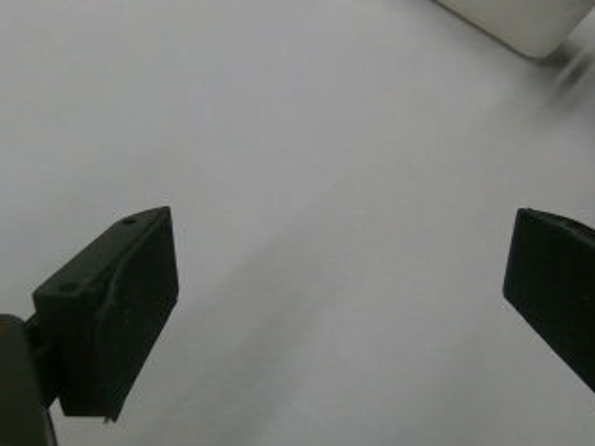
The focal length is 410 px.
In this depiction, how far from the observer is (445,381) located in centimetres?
17.4

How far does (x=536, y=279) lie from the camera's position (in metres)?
0.092

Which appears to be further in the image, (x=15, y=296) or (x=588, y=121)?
(x=588, y=121)

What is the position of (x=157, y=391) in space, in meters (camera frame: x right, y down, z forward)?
(-0.052, 0.062, 0.148)

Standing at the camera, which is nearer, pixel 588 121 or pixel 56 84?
pixel 56 84

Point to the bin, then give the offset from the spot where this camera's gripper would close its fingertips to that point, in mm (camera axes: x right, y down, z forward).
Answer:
(527, 25), offset (175, -162, 211)

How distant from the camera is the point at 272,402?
15.5 centimetres

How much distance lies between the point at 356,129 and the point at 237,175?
0.085 metres

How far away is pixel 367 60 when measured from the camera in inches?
11.47

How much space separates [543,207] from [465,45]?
0.162 m

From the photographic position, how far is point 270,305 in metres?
0.176

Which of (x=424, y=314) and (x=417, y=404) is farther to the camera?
(x=424, y=314)

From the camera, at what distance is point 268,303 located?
17.6cm

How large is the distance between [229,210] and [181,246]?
0.030 meters

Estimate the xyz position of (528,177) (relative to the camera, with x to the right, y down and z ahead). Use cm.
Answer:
(15.1, -3.0, 26.1)

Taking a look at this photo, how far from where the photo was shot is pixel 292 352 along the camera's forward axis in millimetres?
167

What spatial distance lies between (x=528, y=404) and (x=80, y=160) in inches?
9.29

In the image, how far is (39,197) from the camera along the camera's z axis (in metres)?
0.180
